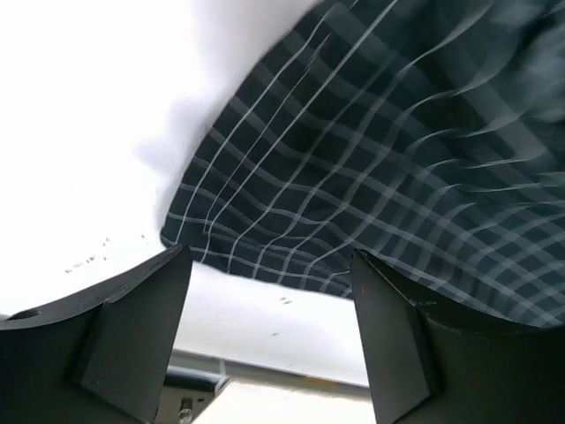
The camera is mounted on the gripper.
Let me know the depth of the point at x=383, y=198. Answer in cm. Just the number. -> 18.3
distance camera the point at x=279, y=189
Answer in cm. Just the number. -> 17.2
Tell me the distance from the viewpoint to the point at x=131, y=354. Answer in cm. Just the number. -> 9.4
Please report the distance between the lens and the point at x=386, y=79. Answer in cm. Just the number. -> 14.4
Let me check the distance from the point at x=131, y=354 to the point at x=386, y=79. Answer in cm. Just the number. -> 13.5
